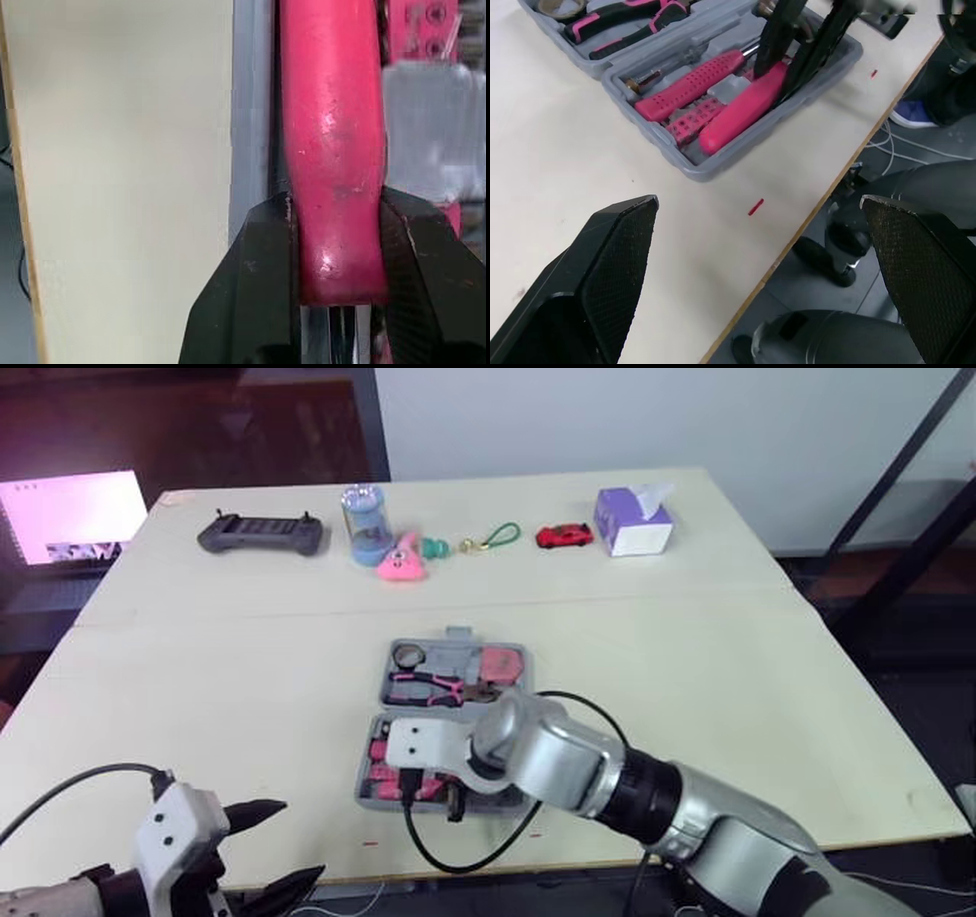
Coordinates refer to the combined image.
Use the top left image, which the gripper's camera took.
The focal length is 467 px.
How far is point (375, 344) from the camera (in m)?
0.109
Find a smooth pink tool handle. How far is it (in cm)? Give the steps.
Location: (325, 118)
Edges: (283, 104), (381, 98)
Size in pixels = √((381 - 283)² + (104 - 98)²) = 98 px
Real size ≈ 2.1 cm
Distance = focal length × real size / size in pixels = 467 × 2.1 / 98 = 10.0 cm
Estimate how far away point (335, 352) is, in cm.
11.0
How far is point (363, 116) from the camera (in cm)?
9.3
